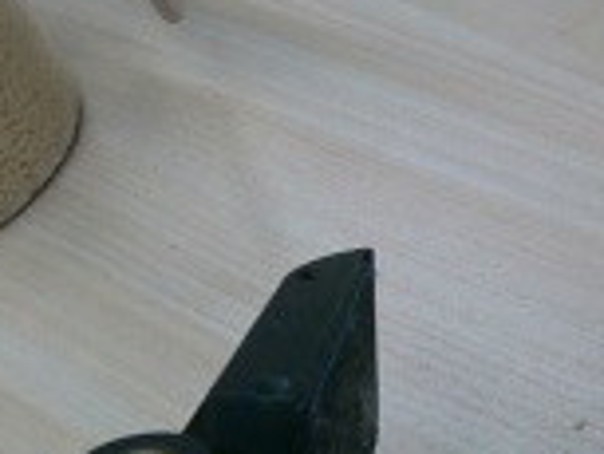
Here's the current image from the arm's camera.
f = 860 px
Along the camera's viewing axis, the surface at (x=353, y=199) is 18 centimeters out.
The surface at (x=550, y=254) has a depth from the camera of 16 centimeters.
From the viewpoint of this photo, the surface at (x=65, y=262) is 19 centimeters away.
